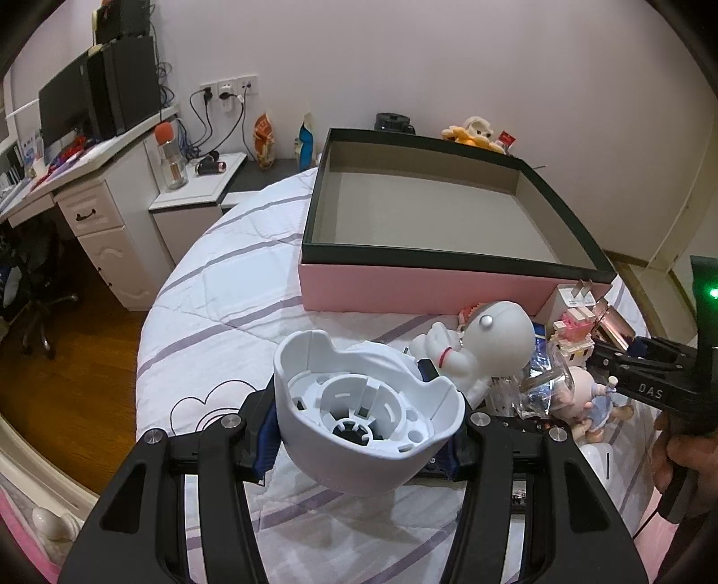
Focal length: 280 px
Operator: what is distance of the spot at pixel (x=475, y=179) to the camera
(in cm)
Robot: The depth is 33.6 cm.
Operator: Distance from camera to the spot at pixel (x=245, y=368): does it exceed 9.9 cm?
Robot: yes
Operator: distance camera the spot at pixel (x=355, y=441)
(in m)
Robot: The camera is 0.080 m from the spot at pixel (x=355, y=441).
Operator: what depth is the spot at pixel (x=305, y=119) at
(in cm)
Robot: I'd estimate 82.2 cm.
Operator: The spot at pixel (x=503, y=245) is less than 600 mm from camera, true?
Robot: yes
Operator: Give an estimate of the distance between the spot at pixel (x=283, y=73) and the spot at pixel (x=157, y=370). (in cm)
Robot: Close to 108.6 cm.
